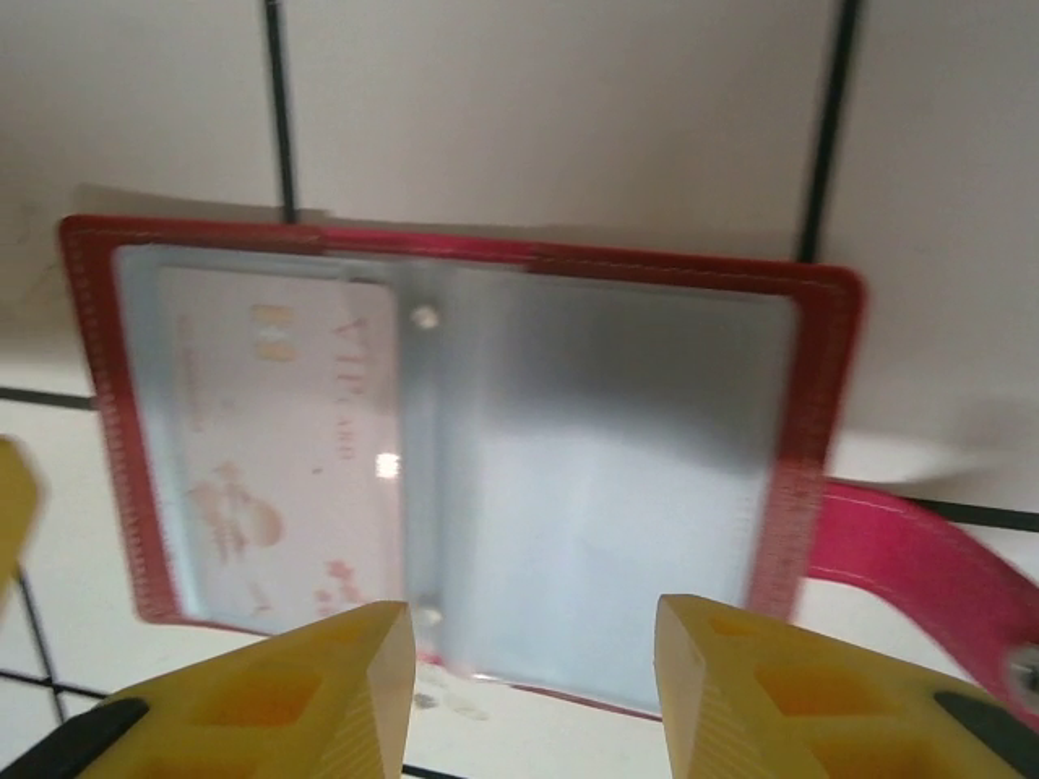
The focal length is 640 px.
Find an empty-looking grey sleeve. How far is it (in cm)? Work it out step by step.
Pixel: (599, 487)
Edge pixels: (439, 479), (764, 508)
Size in the image = √((764 − 439)² + (508 − 479)²) = 326 px
Actual size ≈ 6.6 cm
Distance from the camera = focal length × actual size ÷ size in the image = 640 × 6.6 ÷ 326 = 13.0 cm
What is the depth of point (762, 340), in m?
0.115
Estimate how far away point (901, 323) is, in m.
0.111
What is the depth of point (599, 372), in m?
0.123
